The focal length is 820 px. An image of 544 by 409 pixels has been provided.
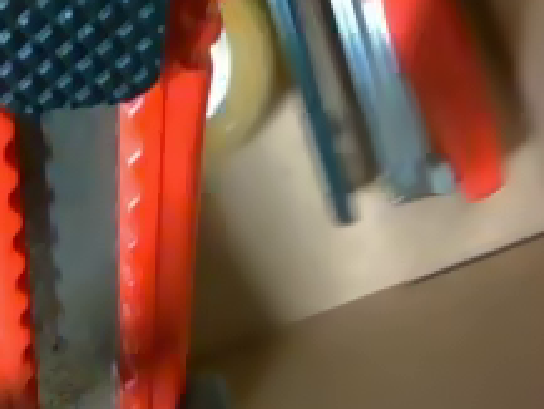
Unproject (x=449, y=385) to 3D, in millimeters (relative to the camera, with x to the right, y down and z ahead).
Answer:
(39, 41, 204)

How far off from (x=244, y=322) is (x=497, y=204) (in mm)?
73

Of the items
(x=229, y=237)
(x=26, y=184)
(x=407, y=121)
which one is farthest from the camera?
(x=229, y=237)

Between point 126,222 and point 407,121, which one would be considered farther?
point 407,121

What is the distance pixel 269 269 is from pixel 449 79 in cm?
7.0

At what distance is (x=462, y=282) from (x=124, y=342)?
0.553 feet

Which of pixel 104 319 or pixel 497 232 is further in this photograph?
pixel 497 232

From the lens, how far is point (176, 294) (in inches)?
2.89

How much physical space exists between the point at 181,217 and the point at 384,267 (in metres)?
0.171

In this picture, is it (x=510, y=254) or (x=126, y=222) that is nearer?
(x=126, y=222)

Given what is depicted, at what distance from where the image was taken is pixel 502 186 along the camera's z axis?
228mm

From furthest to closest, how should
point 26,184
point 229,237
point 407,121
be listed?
point 229,237 > point 407,121 > point 26,184

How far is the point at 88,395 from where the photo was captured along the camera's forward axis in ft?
0.254

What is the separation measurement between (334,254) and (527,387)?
5.9cm

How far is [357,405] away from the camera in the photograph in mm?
210

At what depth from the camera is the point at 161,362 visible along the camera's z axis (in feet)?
0.252

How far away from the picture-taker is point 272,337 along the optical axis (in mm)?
241

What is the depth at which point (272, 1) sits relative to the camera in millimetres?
199

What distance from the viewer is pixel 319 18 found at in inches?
7.98

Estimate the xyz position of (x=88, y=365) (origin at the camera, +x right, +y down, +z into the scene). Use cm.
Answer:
(-1.7, 1.5, 7.6)

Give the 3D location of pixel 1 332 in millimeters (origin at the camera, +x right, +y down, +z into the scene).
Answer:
(-24, 12, 70)

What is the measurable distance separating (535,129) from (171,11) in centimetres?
17.7

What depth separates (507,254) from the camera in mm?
234
